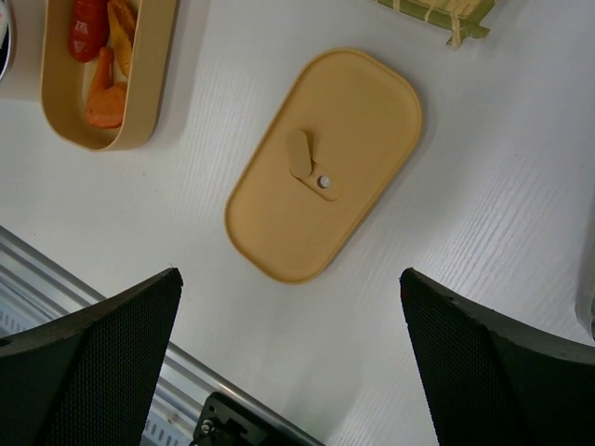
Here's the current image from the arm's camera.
Q1. How far are the pincers' tips from the food at (89, 25) (inches)? Round it. Leave out the unit.
A1. 12

Q2. How far are the pincers' tips from the lid at (344, 130) (inches)? Round it. Leave out the unit.
A2. 6

